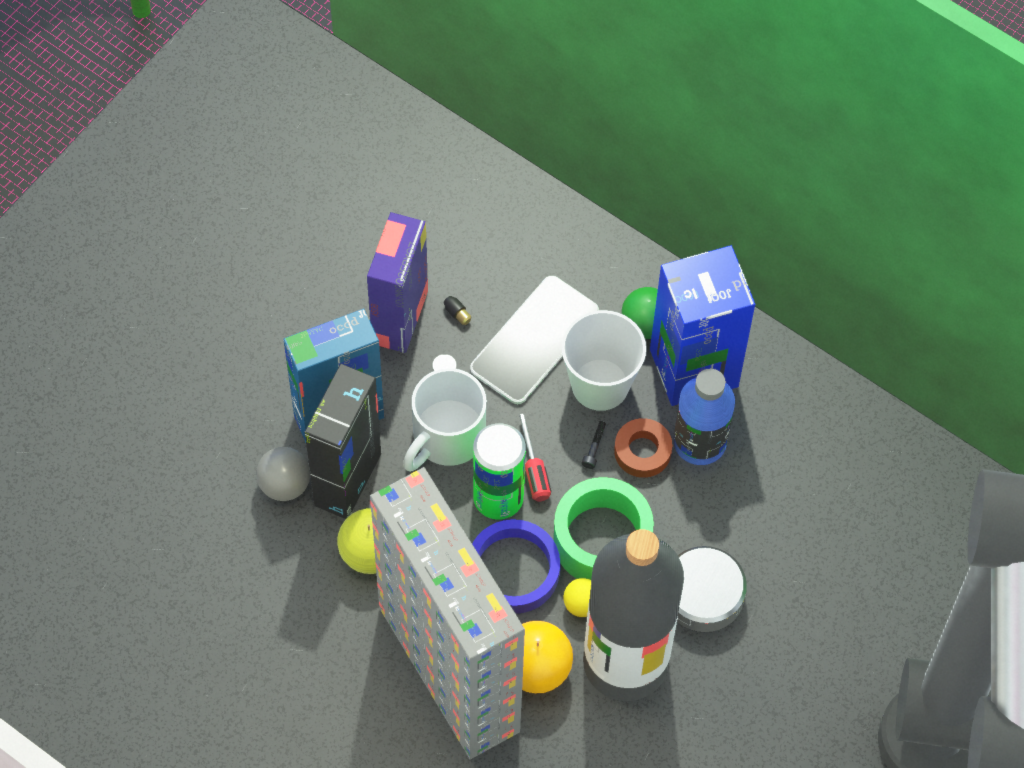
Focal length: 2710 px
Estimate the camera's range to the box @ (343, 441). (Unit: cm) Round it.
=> 269
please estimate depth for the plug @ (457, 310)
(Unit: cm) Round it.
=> 294
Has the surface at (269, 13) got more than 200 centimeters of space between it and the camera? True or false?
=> True
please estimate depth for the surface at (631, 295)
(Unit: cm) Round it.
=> 292
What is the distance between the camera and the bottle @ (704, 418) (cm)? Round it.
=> 279
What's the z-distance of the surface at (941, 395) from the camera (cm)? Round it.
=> 324
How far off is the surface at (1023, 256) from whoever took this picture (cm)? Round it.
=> 289
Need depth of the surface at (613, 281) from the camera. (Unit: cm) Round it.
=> 298
